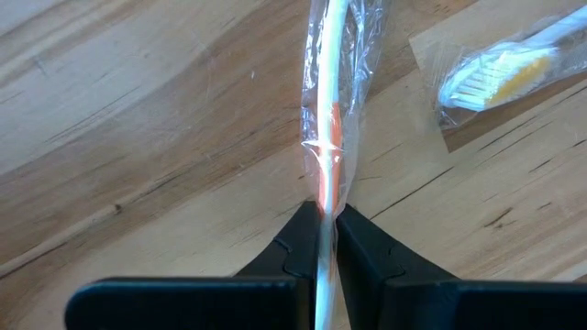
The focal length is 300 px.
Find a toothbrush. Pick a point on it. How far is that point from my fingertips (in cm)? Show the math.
Where the fingertips would meet: pixel (322, 219), depth ~ 11.0 cm
Toothbrush: pixel (504, 72), depth ~ 8.9 cm
Forward = object depth - fingertip depth = 8.9 - 11.0 = -2.1 cm
Right of the fingertips ~ 5.4 cm
Down from the fingertips ~ -4.8 cm
Total distance = sqrt(forward**2 + right**2 + down**2) = sqrt((-2.1)**2 + 5.4**2 + (-4.8)**2) = 7.5 cm
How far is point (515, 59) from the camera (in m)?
0.089
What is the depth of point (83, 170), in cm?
8.4
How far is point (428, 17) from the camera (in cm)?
8.4
